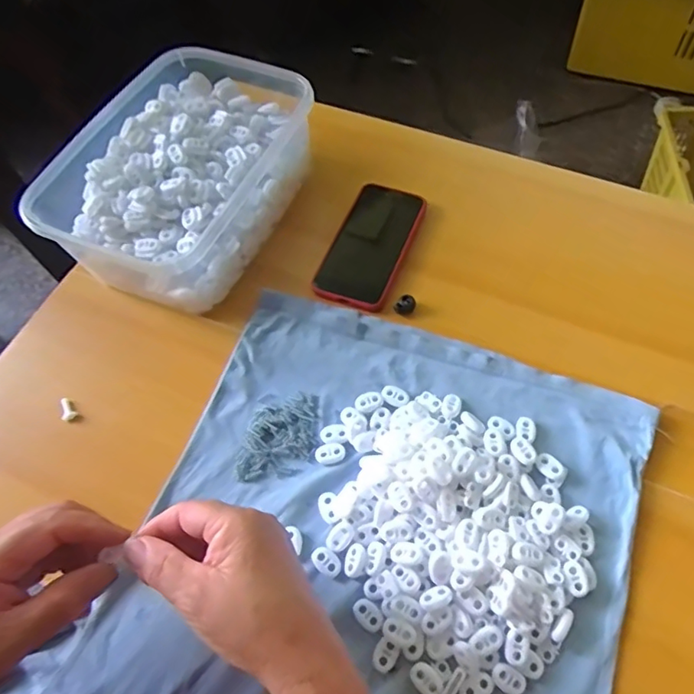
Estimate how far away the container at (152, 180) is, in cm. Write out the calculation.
Opposite edges: (263, 62), (102, 282)
Actual size ≈ 25.4 cm
Size in pixels = √((263 - 102)² + (282 - 62)²) = 273 px
Focal length ≈ 550 px
Depth = focal length × actual size / size in pixels = 550 × 25.4 / 273 = 51.2 cm
